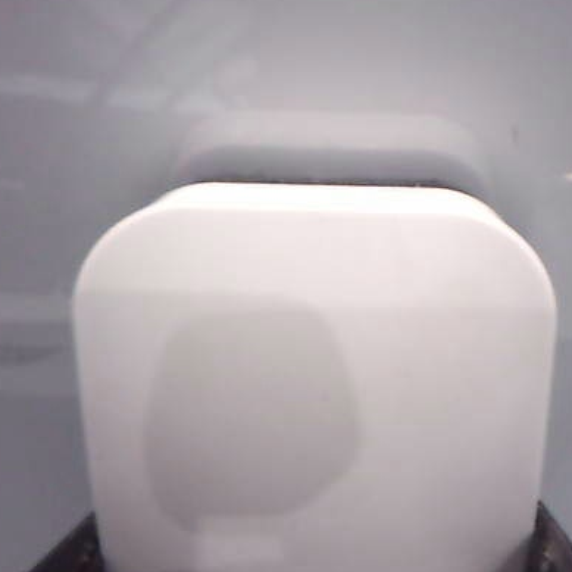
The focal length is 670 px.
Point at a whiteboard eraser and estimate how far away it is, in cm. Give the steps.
Position in the image: (313, 406)
Edge pixels: (81, 403), (549, 403)
Span in the image = 549 − 81 = 468 px
True span ≈ 6.1 cm
Depth = focal length × true span / span in the image = 670 × 6.1 / 468 = 8.7 cm
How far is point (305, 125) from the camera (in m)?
0.105
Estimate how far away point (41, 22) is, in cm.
9.8
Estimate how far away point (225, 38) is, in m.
0.100
